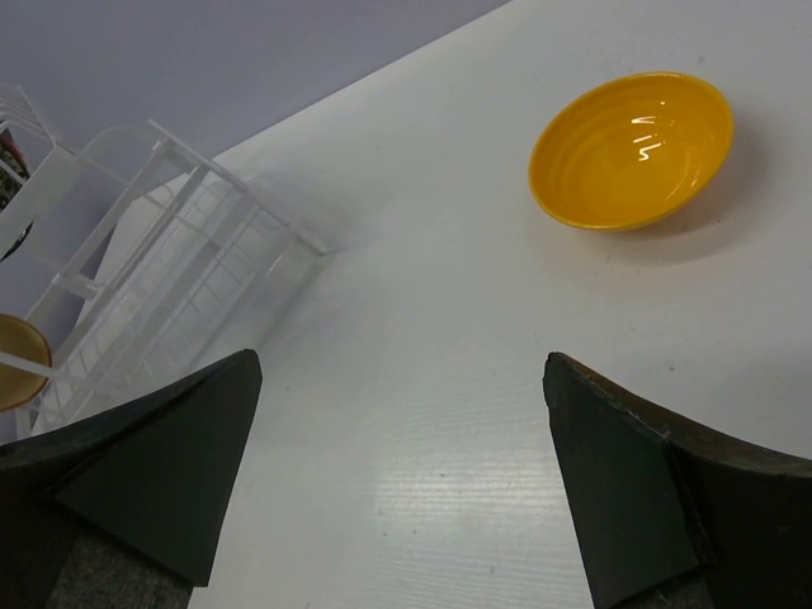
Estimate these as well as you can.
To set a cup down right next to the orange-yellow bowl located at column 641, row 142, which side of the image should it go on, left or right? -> Right
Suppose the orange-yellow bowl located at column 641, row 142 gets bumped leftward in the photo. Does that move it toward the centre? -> Yes
